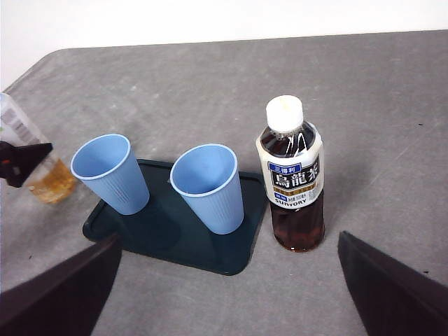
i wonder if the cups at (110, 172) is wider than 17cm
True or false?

false

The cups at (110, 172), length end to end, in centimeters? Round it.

12cm

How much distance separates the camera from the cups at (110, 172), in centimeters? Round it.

41cm

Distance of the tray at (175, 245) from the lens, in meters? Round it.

0.43m

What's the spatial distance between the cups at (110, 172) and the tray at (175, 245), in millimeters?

130mm

